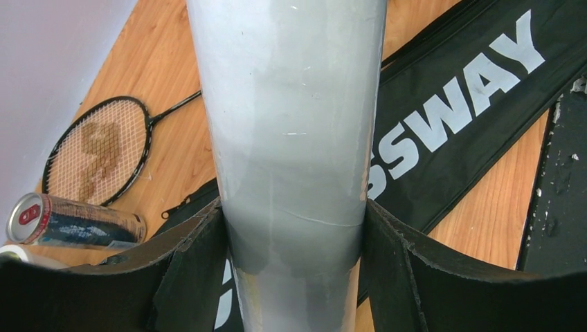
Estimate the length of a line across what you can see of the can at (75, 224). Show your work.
Real size ≈ 5.0 cm
Edge pixels: (74, 247), (78, 202)
Size in pixels = √((78 − 74)² + (247 − 202)²) = 45 px
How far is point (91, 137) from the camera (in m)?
0.51
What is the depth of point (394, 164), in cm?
31.0
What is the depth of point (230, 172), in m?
0.10
